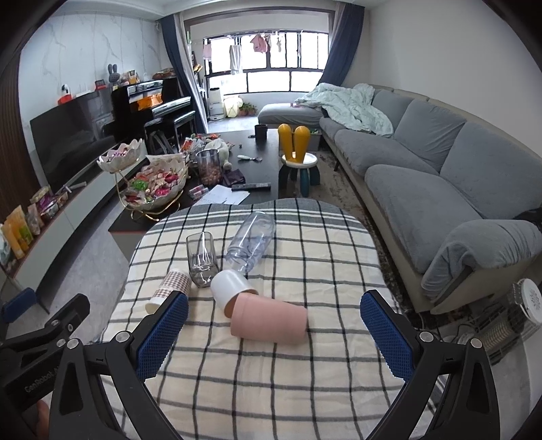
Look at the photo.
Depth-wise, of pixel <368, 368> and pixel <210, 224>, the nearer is pixel <368, 368>.
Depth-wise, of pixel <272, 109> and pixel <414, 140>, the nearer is pixel <414, 140>.
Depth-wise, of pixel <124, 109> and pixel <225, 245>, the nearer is pixel <225, 245>.
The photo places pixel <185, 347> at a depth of 287 millimeters.
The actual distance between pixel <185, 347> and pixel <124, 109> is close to 2536 millimeters.
